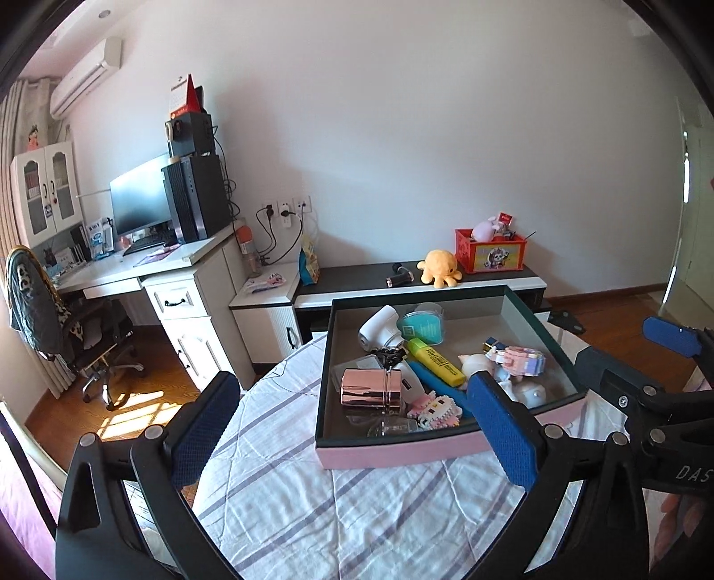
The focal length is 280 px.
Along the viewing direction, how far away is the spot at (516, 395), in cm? Somewhere near 22.8 cm.
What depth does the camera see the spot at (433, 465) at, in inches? About 8.7 in from the camera.
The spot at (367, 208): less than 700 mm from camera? No.
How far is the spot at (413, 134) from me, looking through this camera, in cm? It's roughly 114.1 cm from the lens.
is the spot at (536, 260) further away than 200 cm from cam No.
